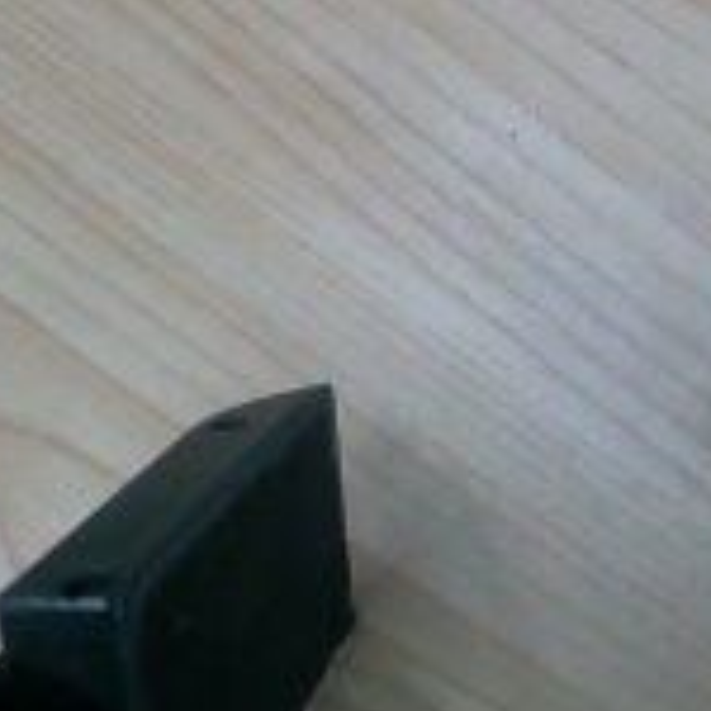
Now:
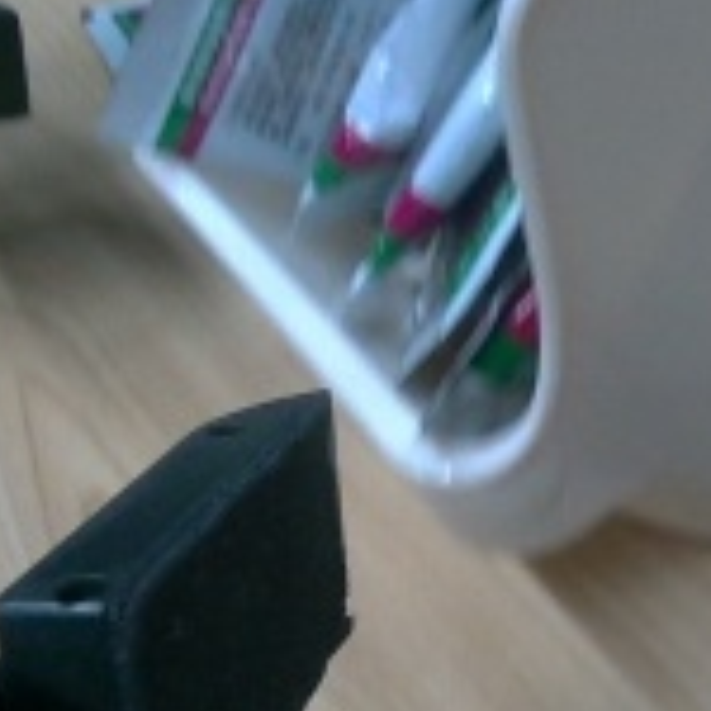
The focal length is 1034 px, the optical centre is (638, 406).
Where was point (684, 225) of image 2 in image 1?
out of view
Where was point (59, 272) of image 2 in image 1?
out of view
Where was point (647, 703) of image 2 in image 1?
out of view
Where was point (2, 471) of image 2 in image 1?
out of view
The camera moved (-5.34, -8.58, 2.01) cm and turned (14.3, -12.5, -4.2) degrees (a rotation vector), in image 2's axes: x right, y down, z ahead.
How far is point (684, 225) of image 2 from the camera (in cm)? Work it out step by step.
Same point in image 1: out of view, so can't triangulate
Depth by eye: about 12.0 cm
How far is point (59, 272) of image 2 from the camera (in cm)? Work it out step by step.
Same point in image 1: out of view, so can't triangulate
Depth by eye: about 26.9 cm
